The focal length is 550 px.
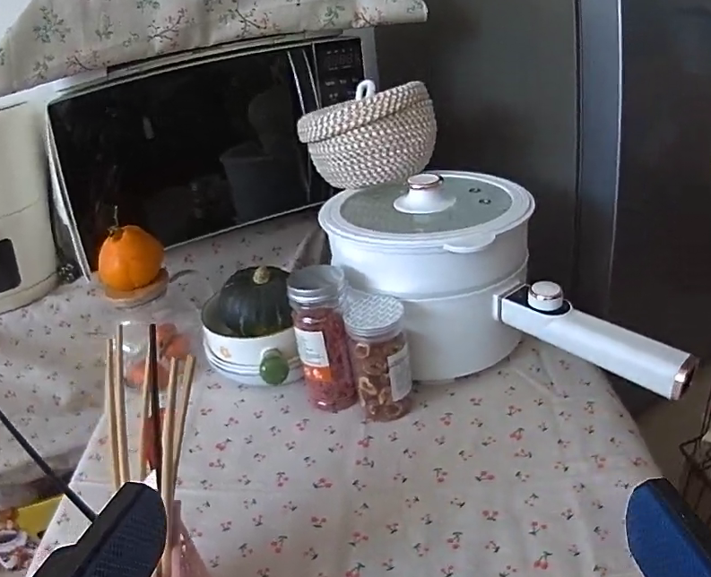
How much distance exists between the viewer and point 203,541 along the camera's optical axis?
0.439m

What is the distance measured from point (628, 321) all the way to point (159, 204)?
691 millimetres

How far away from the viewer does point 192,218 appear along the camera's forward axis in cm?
74.5

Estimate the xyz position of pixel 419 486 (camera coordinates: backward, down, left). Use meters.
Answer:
(-0.475, 0.178, -0.056)

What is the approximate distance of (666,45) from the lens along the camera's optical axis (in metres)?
0.593

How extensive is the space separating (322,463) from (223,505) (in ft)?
0.341

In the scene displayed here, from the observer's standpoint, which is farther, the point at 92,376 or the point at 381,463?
the point at 92,376

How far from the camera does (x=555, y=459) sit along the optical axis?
475mm

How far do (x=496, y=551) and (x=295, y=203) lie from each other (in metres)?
0.565

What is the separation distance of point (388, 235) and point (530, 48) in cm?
38.9

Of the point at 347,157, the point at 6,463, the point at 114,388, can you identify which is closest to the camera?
the point at 114,388

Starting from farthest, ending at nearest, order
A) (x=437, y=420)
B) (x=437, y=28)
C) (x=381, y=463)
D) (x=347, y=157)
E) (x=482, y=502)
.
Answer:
1. (x=437, y=28)
2. (x=347, y=157)
3. (x=437, y=420)
4. (x=381, y=463)
5. (x=482, y=502)

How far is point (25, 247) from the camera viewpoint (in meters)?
0.699

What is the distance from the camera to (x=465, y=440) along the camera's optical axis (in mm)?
517

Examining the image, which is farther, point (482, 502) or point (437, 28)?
point (437, 28)

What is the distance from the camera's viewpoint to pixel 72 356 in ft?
2.464

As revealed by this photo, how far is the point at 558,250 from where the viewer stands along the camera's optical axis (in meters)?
0.771

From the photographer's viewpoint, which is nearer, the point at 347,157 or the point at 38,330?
the point at 347,157

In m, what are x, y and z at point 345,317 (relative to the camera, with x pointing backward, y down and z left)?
(-0.523, 0.028, 0.009)

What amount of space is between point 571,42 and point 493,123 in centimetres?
20.9

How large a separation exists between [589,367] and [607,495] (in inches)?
7.57

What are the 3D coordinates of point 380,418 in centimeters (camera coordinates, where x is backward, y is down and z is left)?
(-55.9, 13.4, -2.5)

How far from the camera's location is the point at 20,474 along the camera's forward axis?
70.5 centimetres
